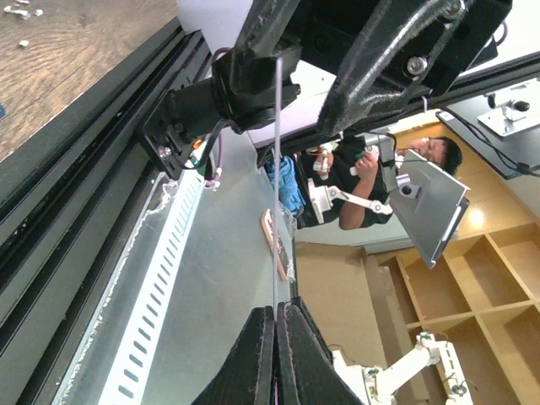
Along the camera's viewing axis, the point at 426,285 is 138 inches out.
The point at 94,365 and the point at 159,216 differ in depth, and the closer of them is the point at 94,365.
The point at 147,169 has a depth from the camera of 13 inches.
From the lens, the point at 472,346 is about 123 inches away.
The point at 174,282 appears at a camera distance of 13 inches.
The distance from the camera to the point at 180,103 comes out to 15 inches.
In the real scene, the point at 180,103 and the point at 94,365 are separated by 11 inches, point to point.
